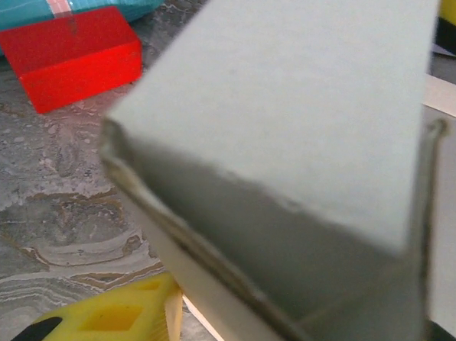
1. Would the gripper have to move left or right to meet the red block at [72, 55]?
(A) left
(B) right
(A) left
2. Need depth of the red block at [72, 55] from the camera.
(A) 36.8 centimeters
(B) 14.1 centimeters
(C) 22.8 centimeters
(B) 14.1 centimeters
3. What's the image-vertical offset of the red block at [72, 55] from the gripper's line in the wrist camera?
(A) up 6.2 centimeters
(B) down 6.2 centimeters
(A) up 6.2 centimeters
